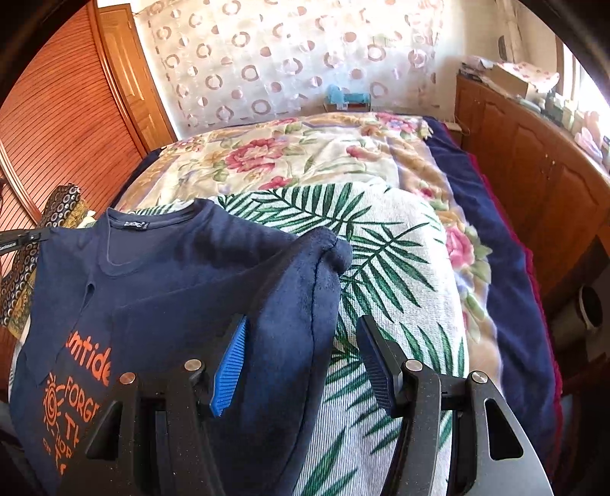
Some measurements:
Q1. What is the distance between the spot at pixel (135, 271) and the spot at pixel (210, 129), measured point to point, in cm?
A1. 194.2

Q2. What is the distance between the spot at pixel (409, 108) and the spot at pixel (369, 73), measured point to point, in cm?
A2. 39.8

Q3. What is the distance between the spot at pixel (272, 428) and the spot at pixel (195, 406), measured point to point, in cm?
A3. 5.9

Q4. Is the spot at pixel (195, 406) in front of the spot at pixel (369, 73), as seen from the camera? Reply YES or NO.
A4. YES

